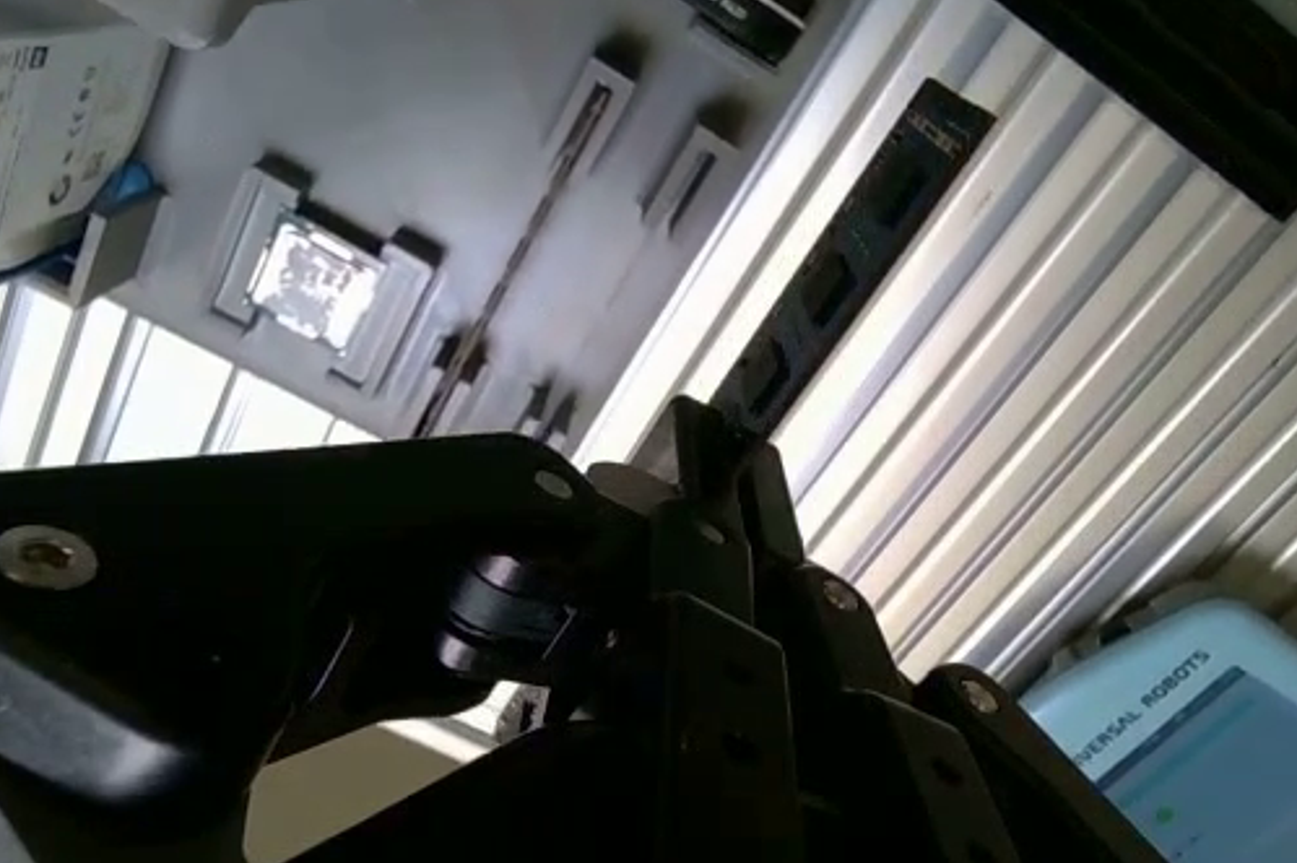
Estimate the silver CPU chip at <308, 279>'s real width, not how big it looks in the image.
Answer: 38 mm
